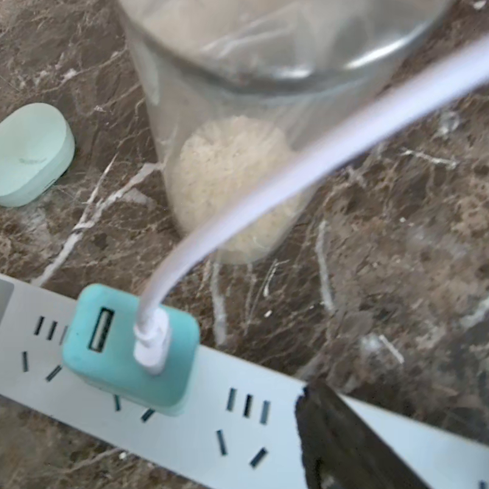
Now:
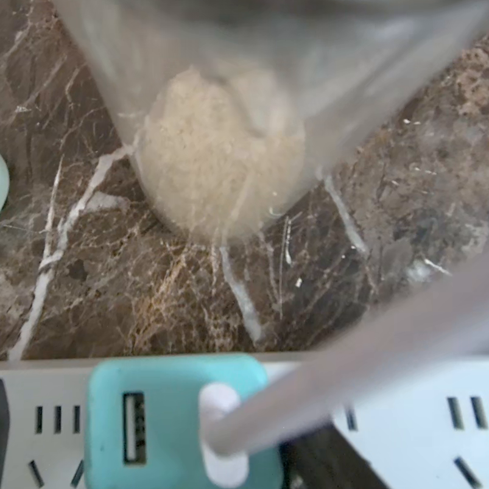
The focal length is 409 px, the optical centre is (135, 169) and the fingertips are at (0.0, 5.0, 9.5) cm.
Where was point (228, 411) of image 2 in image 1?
[160, 326]
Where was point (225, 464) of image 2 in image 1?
[147, 351]
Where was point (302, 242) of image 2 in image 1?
[281, 283]
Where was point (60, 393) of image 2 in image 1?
[60, 312]
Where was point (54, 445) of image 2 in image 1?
[44, 347]
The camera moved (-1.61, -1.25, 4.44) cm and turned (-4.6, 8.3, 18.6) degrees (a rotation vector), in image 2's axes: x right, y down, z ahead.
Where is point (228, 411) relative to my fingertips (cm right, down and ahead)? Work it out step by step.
Match in image 1: (160, 326)
Lens distortion: small
With the camera's turn undone = (160, 326) rotated by (4.6, -8.3, -18.6) degrees = (144, 283)
Parallax in y = 283 - 411 = -128 px
Pixels from centre = 283 - 169 = 114 px
Depth = (focal length × move down - pixels from centre × move ahead) / parallax = (409 × (-1.25) - 114 × 4.44) / (-128) = (-511.25 - 506.16) / (-128) = -1017.41 / (-128) = 7.9 cm
Right of the camera ≈ 1.8 cm
Down from the camera ≈ 4.4 cm
Offset = (right, down, depth) - fingertips = (1.8, 4.4, 7.9) - (0.0, 5.0, 9.5) = (1.8, -0.6, -1.6) cm
Would closing now pinch that exact spot? maybe
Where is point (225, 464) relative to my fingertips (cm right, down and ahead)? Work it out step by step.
Match in image 1: (147, 351)
Lens distortion: small
With the camera's turn undone = (147, 351) rotated by (4.6, -8.3, -18.6) degrees = (140, 309)
Parallax in y = 309 - 464 = -155 px
Pixels from centre = 309 - 169 = 140 px
Depth = (focal length × move down - pixels from centre × move ahead) / parallax = (409 × (-1.25) - 140 × 4.44) / (-155) = (-511.25 - 621.6) / (-155) = -1132.85 / (-155) = 7.3 cm
Right of the camera ≈ 1.6 cm
Down from the camera ≈ 4.9 cm
Offset = (right, down, depth) - fingertips = (1.6, 4.9, 7.3) - (0.0, 5.0, 9.5) = (1.6, -0.1, -2.2) cm
Would closing now pinch that exact spot? maybe
